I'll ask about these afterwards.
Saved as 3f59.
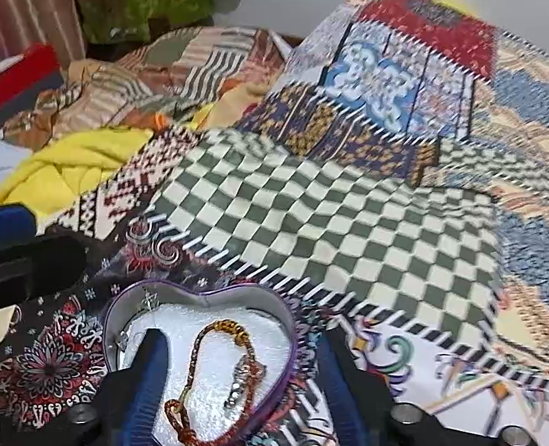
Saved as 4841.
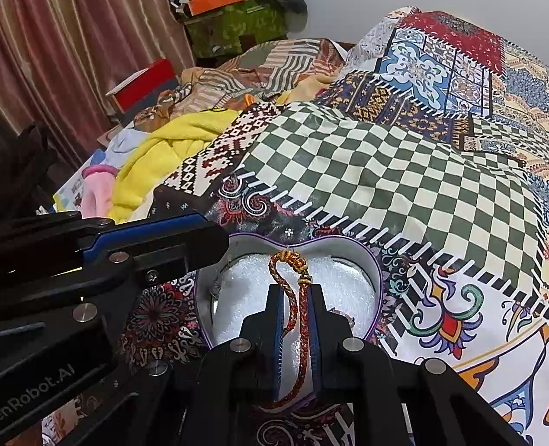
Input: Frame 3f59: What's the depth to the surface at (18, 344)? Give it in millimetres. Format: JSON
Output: {"answer_mm": 207}
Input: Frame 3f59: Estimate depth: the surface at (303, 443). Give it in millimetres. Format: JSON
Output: {"answer_mm": 173}
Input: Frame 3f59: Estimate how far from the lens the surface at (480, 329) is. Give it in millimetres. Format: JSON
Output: {"answer_mm": 195}
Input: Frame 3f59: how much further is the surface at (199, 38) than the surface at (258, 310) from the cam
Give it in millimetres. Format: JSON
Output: {"answer_mm": 771}
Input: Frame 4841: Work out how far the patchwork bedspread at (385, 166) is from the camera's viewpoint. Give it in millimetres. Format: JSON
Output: {"answer_mm": 186}
